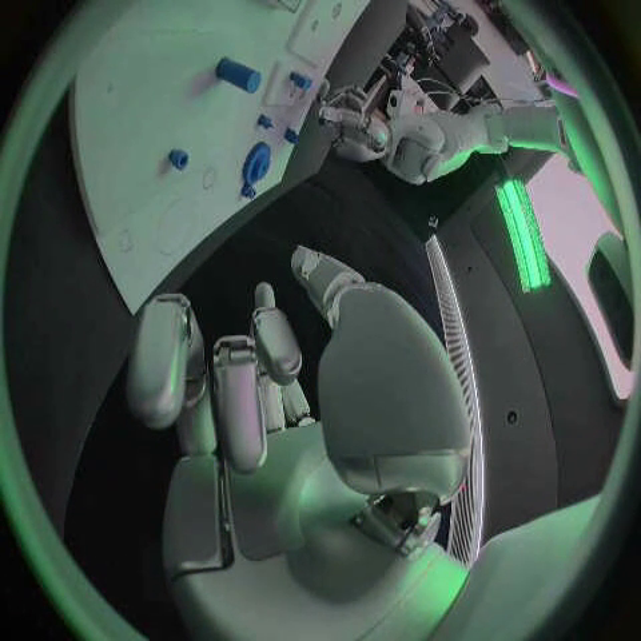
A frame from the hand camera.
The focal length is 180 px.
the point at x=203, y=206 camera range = 20 cm
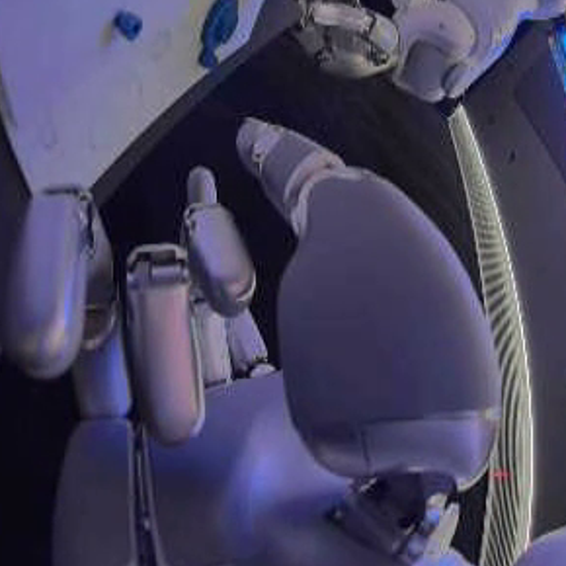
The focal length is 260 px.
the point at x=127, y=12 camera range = 10 cm
